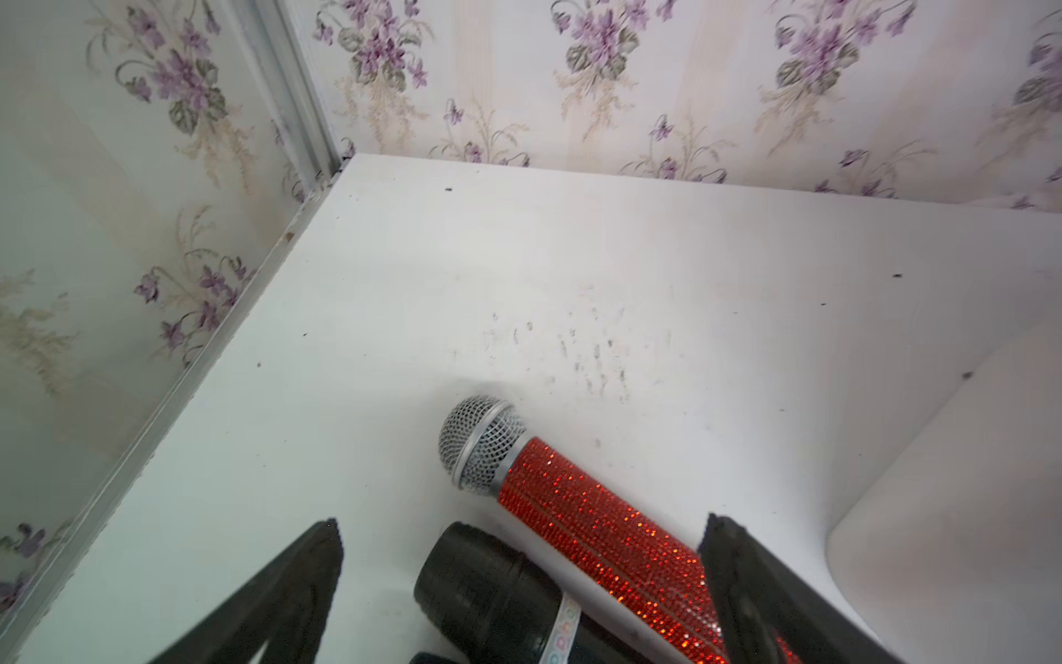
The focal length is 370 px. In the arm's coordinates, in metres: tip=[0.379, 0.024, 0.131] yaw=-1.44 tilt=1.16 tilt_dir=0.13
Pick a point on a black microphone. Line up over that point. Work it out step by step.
Black microphone: at (489, 585)
Where the gripper would land: (527, 586)
Gap right in the image ≈ -0.016 m
Gap up in the image ≈ 0.000 m
Image right, in the arm's axes = (cos(yaw), sin(yaw)) = (cos(-1.44), sin(-1.44)) = (0.130, -0.991)
Image up, in the arm's axes = (-sin(yaw), cos(yaw)) = (0.991, 0.130)
Move = gap right × image right + gap up × image up = -0.016 × (0.130, -0.991) + 0.000 × (0.991, 0.130) = (-0.002, 0.016) m
New position = tip + move = (0.379, 0.024) + (-0.002, 0.016) = (0.377, 0.040) m
Distance to move = √((-0.002)² + 0.016²) = 0.016 m
Lined up before moving (within 0.02 m)? 0.016 < 0.02, so yes
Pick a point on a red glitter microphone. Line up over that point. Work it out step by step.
Red glitter microphone: at (604, 534)
Where the gripper would land: (527, 586)
Gap right in the image ≈ 0.037 m
Gap up in the image ≈ 0.020 m
Image right, in the arm's axes = (cos(yaw), sin(yaw)) = (cos(-1.44), sin(-1.44)) = (0.130, -0.991)
Image up, in the arm's axes = (-sin(yaw), cos(yaw)) = (0.991, 0.130)
Move = gap right × image right + gap up × image up = 0.037 × (0.130, -0.991) + 0.020 × (0.991, 0.130) = (0.025, -0.034) m
New position = tip + move = (0.379, 0.024) + (0.025, -0.034) = (0.404, -0.010) m
Distance to move = √(0.025² + (-0.034)²) = 0.042 m
Lined up before moving (within 0.02 m)? 0.042 ≥ 0.02, so no
